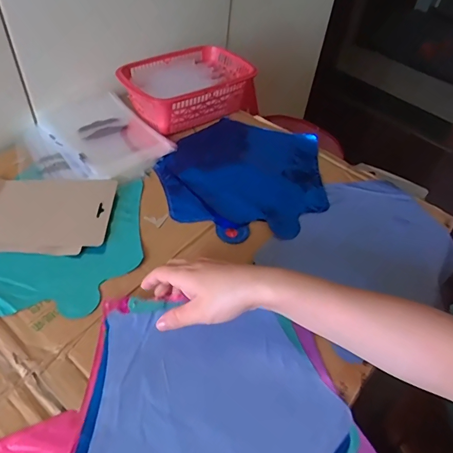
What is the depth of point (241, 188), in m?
0.59
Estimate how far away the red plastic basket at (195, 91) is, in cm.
69.1
